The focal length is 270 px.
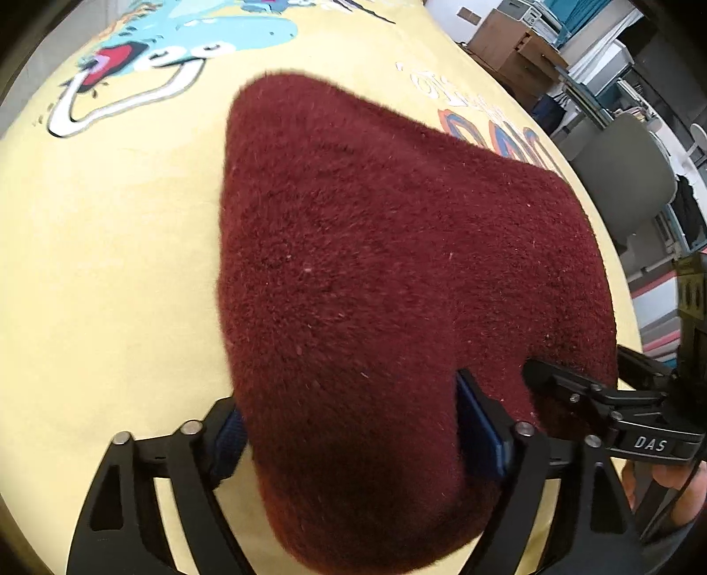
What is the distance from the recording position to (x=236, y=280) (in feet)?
0.331

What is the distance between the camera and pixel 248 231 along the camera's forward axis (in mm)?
102

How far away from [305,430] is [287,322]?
0.037 meters

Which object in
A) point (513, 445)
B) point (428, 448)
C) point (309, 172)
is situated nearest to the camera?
point (513, 445)

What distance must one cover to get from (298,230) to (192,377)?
4.00 inches

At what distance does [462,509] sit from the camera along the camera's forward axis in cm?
8.2

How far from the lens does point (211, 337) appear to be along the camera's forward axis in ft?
0.448

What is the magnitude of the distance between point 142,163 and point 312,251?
0.189 m

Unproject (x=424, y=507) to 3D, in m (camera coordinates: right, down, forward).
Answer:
(0.026, 0.080, 0.079)

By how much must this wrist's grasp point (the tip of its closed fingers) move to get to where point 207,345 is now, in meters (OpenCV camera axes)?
(-0.083, -0.008, 0.004)

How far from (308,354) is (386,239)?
0.177ft

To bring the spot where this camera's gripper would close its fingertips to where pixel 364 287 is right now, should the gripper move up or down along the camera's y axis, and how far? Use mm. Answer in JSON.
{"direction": "up", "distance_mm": 39}

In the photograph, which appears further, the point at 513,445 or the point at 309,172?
the point at 309,172

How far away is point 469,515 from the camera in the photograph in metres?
0.082

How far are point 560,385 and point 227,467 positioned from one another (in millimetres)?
162

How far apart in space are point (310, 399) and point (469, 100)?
523mm

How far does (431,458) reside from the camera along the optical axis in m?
0.085

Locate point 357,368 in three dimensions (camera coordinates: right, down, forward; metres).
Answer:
(0.000, 0.023, 0.088)

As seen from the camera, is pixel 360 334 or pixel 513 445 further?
pixel 360 334

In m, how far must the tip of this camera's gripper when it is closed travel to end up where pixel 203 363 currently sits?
0.085

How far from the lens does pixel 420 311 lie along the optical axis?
0.102 metres

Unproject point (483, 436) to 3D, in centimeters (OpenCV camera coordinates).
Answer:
(4.2, 4.5, 7.4)

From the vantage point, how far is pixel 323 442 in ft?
0.265

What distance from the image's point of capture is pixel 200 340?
13.4cm

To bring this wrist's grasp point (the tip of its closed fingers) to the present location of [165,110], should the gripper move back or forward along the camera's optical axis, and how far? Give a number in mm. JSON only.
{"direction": "forward", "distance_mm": 37}

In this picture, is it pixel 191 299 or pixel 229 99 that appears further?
pixel 229 99

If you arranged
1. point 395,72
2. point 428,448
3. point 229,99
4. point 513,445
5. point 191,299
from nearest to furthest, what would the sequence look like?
point 513,445 → point 428,448 → point 191,299 → point 229,99 → point 395,72
